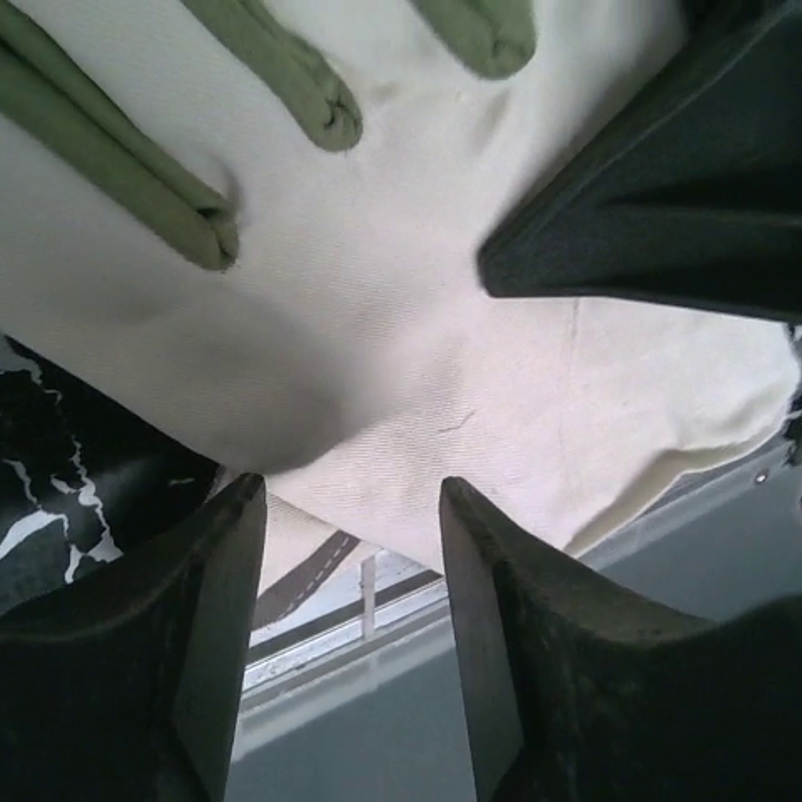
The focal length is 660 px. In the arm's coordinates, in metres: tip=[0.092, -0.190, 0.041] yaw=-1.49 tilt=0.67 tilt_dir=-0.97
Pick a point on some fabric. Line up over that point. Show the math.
Fabric: at (346, 366)
Going straight down, the gripper lands at: (307, 447)
Offset right in the picture ≈ 0.012 m
Offset up in the picture ≈ 0.018 m
Picture right, in the arm's axes = (cos(yaw), sin(yaw)) = (cos(-1.49), sin(-1.49)) = (0.081, -0.997)
Picture up, in the arm's axes = (-sin(yaw), cos(yaw)) = (0.997, 0.081)
Move = offset right × picture right + offset up × picture up = 0.012 × (0.081, -0.997) + 0.018 × (0.997, 0.081) = (0.019, -0.011) m
Goal = tip + move = (0.092, -0.190) + (0.019, -0.011) = (0.111, -0.201) m
Distance to move = √(0.019² + (-0.011)²) = 0.022 m
Lined up to begin with (within 0.02 m)? 0.022 ≥ 0.02, so no
